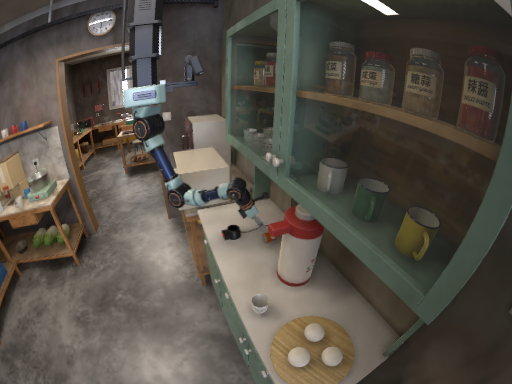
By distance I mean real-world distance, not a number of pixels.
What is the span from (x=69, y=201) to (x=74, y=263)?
725 mm

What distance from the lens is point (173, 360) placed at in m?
1.110

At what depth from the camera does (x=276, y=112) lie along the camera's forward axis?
0.643m

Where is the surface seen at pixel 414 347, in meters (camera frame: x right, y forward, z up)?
(0.596, 0.515, -0.585)

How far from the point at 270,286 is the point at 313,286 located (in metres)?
0.187

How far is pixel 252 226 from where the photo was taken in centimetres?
122.8

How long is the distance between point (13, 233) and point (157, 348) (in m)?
2.693

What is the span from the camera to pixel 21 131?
4.009 feet

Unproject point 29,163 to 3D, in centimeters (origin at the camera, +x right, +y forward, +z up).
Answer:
(-253.2, 147.5, 31.9)

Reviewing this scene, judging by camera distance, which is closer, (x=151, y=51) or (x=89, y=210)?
(x=151, y=51)

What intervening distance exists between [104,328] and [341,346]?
1715mm

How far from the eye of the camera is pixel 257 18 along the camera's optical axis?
61.3 centimetres

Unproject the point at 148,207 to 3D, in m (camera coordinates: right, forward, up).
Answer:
(-1.498, 2.784, -0.216)

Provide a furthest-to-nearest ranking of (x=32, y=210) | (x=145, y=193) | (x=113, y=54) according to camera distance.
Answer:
1. (x=113, y=54)
2. (x=145, y=193)
3. (x=32, y=210)

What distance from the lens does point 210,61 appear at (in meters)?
1.946

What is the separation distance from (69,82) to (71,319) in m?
6.090

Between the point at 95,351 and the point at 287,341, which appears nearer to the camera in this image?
the point at 287,341

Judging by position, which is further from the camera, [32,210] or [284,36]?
[32,210]

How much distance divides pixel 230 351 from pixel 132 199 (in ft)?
8.576

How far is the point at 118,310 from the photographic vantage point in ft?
4.532

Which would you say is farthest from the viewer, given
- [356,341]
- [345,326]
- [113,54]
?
[113,54]

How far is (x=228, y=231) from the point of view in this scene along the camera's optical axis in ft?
3.655

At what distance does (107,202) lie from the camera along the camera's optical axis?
2833 millimetres
